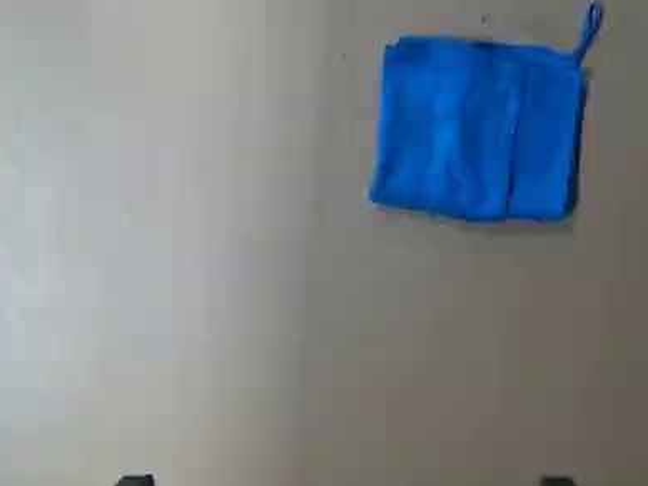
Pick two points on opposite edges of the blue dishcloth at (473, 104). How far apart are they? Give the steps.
Actual span ≈ 17.3 cm
Edge pixels: (381, 95), (580, 115)
Span in pixels = √((580 − 381)² + (115 − 95)²) = 200 px
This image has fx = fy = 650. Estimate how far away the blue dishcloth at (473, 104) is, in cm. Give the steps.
Depth = focal length × actual span / span in pixels = 650 × 17.3 / 200 = 56.2 cm
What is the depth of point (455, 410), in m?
0.611
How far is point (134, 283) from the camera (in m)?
0.597
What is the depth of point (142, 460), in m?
0.628
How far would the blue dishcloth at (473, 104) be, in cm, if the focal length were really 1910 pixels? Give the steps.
Depth = focal length × actual span / span in pixels = 1910 × 17.3 / 200 = 165.2 cm
